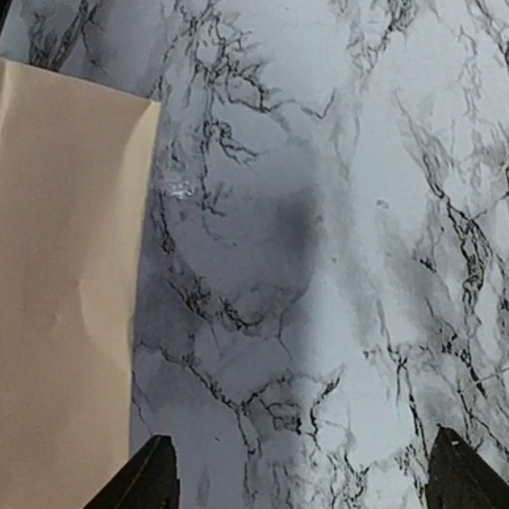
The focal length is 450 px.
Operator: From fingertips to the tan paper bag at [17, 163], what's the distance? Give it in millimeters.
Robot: about 110mm
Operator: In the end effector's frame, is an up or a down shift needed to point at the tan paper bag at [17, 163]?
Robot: up
